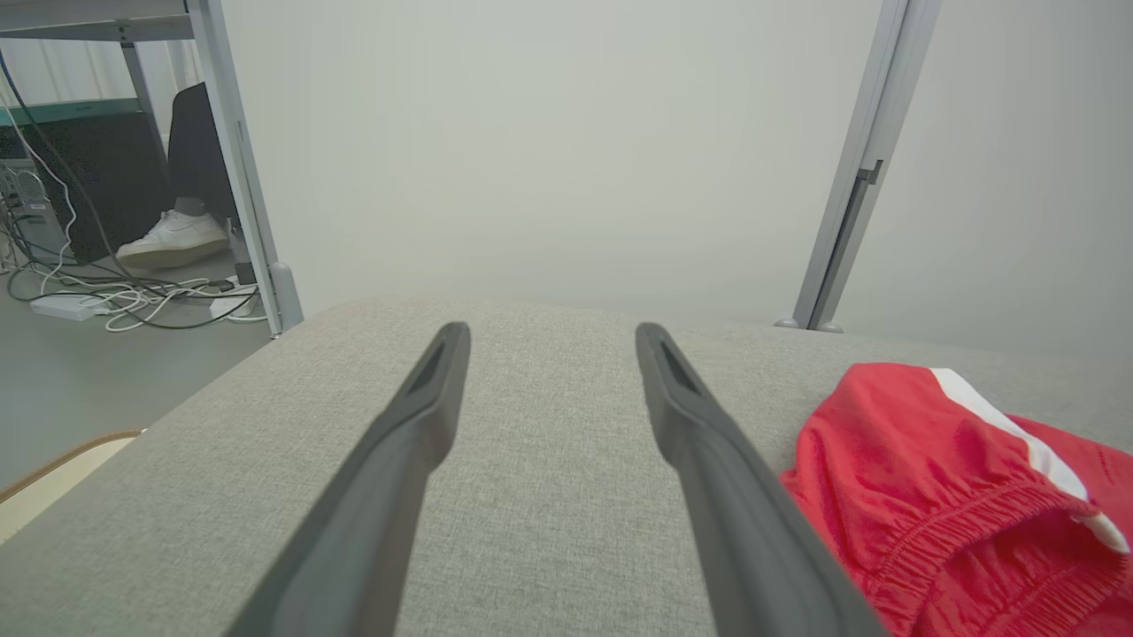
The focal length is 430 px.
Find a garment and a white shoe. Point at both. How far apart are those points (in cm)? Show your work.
Garment: at (198, 175), depth ≈ 134.8 cm
White shoe: at (187, 237), depth ≈ 129.6 cm
Offset across the image ≈ 21.0 cm
Depth offset = 134.8 − 129.6 = 5.2 cm
Distance = √(offset across the image² + depth offset²) = √(21.0² + 5.2²) = 21.6 cm
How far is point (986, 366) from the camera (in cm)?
37.9
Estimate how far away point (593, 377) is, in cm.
33.7
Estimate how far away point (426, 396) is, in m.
0.080
